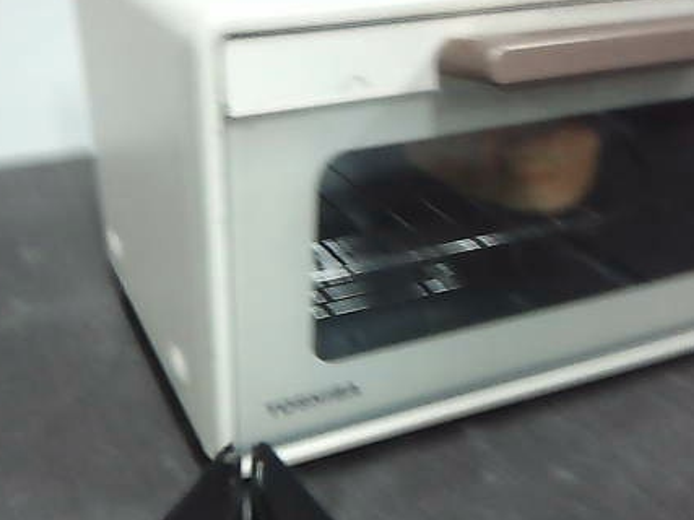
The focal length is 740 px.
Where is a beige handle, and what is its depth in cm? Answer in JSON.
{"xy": [548, 54], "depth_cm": 22.4}
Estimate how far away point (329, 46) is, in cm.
22.6
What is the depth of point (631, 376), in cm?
39.9
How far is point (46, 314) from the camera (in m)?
0.463
